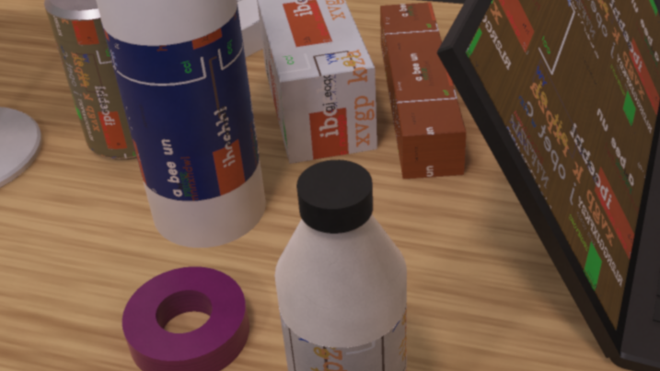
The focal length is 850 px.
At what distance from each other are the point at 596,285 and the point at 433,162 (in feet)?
0.543

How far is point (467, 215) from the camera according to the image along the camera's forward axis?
554 millimetres

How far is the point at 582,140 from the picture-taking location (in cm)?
46.8

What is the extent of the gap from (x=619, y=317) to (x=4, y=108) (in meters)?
0.479

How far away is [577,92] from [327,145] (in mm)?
189

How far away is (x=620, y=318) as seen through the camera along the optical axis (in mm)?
461

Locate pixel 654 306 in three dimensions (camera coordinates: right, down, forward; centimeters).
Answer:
(18.0, 6.7, 47.2)

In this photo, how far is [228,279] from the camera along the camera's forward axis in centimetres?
49.7

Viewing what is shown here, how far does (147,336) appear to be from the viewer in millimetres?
468

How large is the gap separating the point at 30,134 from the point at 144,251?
16.0 centimetres

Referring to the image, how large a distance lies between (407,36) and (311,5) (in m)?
0.079

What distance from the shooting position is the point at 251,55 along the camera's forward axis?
0.719 metres

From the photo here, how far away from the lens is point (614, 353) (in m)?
0.450

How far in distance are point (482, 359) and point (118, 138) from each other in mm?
299

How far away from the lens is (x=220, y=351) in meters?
0.462

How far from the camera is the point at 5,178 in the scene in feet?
1.975

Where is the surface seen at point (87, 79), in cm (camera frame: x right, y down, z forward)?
(-16.3, -7.1, 57.1)

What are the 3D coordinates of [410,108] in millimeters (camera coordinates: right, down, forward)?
(55, -53, 583)
